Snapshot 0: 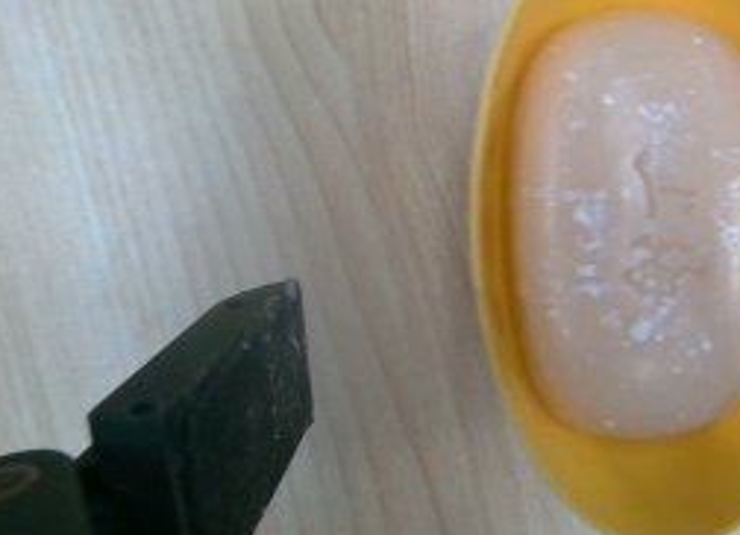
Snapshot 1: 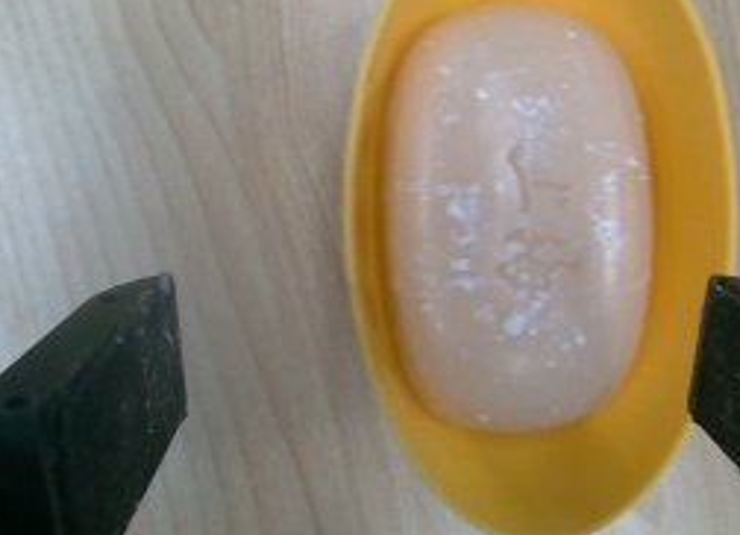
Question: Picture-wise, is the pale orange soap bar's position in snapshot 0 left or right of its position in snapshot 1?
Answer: right

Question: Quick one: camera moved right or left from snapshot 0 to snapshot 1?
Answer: right

